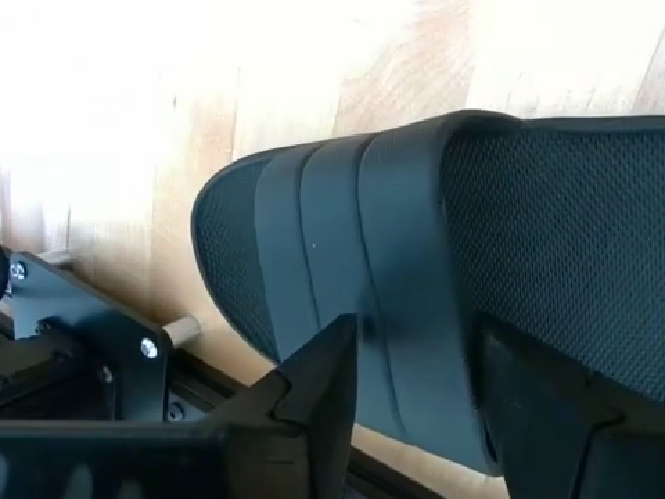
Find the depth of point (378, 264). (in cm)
It's 10.4 cm away.
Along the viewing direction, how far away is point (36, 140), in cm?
26.5 cm from the camera.
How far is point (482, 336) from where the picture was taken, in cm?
Maybe 9.0 cm.
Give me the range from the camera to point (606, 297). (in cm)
About 10.0 cm.
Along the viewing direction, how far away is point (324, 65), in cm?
16.3 cm, roughly.
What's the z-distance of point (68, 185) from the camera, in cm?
The camera is 25.8 cm from point (68, 185).
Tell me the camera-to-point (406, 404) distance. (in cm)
I'd estimate 10.8 cm.
